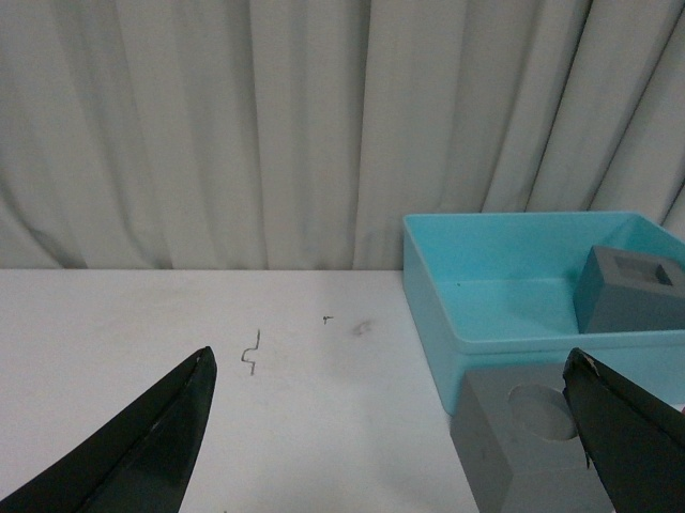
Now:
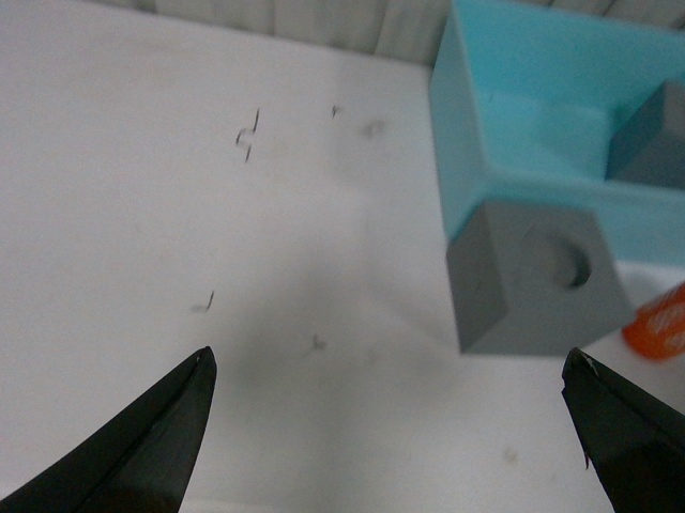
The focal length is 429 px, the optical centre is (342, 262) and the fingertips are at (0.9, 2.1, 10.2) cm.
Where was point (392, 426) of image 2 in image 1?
out of view
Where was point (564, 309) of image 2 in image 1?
[568, 463]
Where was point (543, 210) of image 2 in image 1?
[521, 370]
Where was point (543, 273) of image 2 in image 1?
[538, 429]
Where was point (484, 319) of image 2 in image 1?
[497, 489]
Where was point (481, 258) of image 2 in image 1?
[478, 427]
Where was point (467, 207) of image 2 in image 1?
[455, 382]
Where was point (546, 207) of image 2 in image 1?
[524, 367]
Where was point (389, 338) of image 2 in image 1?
out of view
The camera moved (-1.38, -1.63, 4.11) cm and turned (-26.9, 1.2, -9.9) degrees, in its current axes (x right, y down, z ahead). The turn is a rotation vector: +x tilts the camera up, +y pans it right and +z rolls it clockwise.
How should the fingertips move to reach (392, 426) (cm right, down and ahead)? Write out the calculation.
Same point in image 1: out of view, so can't triangulate
Depth ≈ 30.0 cm
Right of the camera = (x - centre x) · depth / focal length = (392 - 342) · 30.0 / 429 = 3.5 cm
Down from the camera = (y - centre y) · depth / focal length = (426 - 262) · 30.0 / 429 = 11.5 cm
From the fingertips = (right, down, depth) - fingertips = (3.5, 11.5, 30.0) - (0.9, 2.1, 10.2) = (2.6, 9.4, 19.8) cm
If I closed now, would that point be between the fingertips? no
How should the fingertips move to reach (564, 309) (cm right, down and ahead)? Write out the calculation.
Same point in image 1: (568, 463)
Lens distortion: small
With the camera's turn undone = (568, 463) rotated by (26.9, -1.2, 9.9) degrees = (516, 279)
Disparity in x = 516 - 564 = -48 px
Pixels from centre = 516 - 342 = 174 px
Depth = (focal length · move right - pixels from centre · move ahead) / disparity = (429 · (-1.38) - 174 · 4.11) / (-48) = (-592.02 - 715.14) / (-48) = -1307.16 / (-48) = 27.2 cm
Right of the camera ≈ 14.2 cm
Down from the camera ≈ 3.0 cm
From the fingertips = (right, down, depth) - fingertips = (14.2, 3.0, 27.2) - (0.9, 2.1, 10.2) = (13.3, 0.9, 17.0) cm
If I closed now, would that point be between the fingertips? no
